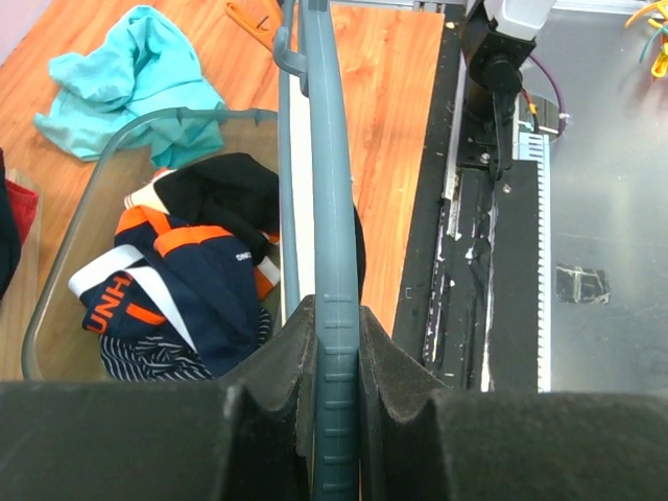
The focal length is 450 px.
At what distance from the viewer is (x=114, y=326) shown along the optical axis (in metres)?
0.42

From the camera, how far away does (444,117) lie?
0.64 metres

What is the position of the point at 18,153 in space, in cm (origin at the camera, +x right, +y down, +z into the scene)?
(-45.5, -13.9, 65.2)

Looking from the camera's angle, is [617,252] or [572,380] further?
[617,252]

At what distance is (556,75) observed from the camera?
659mm

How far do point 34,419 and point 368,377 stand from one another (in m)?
0.06

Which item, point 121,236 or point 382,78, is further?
point 382,78

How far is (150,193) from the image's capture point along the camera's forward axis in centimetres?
46.7

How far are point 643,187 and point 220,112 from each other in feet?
1.76

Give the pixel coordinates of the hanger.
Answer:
[328,199]

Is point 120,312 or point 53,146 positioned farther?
point 53,146

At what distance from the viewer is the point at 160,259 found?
0.43 metres

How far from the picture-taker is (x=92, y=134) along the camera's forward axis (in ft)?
1.99

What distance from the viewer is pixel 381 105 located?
0.65 metres

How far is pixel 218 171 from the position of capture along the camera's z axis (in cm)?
47.7

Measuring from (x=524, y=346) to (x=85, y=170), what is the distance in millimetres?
609

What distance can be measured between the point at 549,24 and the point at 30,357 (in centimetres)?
83.2

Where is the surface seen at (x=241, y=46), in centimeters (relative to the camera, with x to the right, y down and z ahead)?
(-15.0, -33.1, 73.5)
